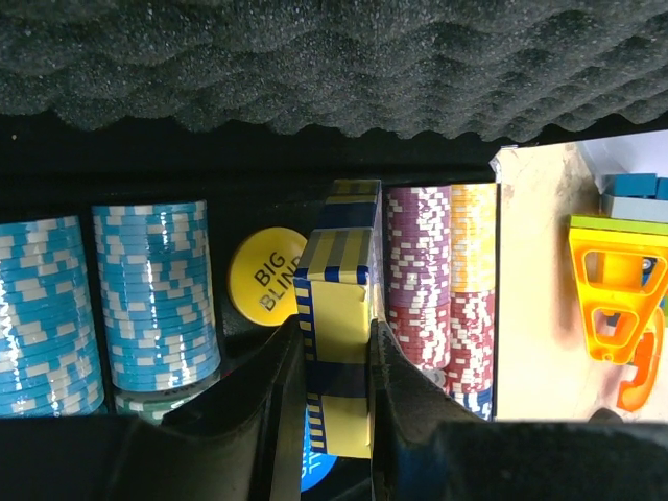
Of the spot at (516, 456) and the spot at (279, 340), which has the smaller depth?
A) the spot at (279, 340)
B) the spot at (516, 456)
B) the spot at (516, 456)
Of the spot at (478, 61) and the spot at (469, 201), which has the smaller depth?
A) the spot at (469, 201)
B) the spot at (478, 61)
B) the spot at (478, 61)
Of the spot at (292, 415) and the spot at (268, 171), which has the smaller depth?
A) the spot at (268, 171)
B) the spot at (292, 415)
B) the spot at (292, 415)
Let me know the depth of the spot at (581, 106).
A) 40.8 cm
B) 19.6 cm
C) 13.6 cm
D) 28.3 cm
B) 19.6 cm
